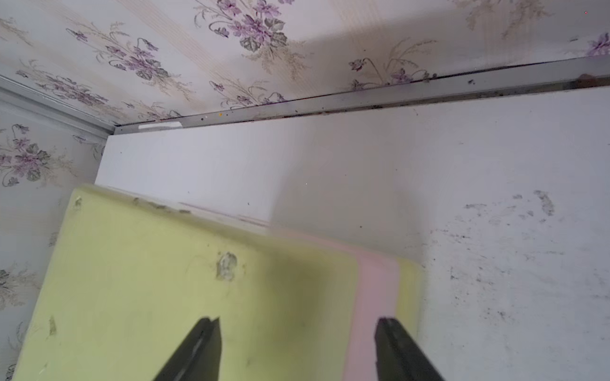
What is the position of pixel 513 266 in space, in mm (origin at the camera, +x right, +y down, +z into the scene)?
(171, 56, 278)

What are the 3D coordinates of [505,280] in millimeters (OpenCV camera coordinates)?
(164, 67, 279)

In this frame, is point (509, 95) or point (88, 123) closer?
point (509, 95)

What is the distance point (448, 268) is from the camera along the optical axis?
0.984 ft

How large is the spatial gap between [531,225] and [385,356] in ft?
0.812

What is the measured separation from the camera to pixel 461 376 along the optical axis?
281 millimetres

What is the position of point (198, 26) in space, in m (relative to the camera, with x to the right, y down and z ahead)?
(-0.120, -0.172, 0.334)

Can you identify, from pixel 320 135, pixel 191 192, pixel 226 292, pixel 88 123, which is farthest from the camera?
pixel 88 123

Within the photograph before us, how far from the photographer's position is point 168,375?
0.076 metres

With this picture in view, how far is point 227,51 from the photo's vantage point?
1.208 feet

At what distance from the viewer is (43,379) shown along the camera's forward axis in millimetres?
182

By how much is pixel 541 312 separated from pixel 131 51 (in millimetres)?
506

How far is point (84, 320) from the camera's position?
0.573 feet

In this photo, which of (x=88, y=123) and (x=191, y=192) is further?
(x=88, y=123)

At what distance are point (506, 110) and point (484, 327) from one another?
0.588ft

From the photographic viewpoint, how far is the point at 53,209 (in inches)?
24.83

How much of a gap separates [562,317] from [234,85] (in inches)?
16.32

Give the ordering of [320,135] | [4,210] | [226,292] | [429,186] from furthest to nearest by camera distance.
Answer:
[4,210] > [320,135] > [429,186] > [226,292]

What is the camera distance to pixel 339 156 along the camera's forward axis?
0.375 metres

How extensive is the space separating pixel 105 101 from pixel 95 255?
19.55 inches

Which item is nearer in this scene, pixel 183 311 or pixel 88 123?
pixel 183 311

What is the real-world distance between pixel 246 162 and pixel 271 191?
0.062 meters

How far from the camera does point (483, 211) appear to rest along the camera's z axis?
294 millimetres
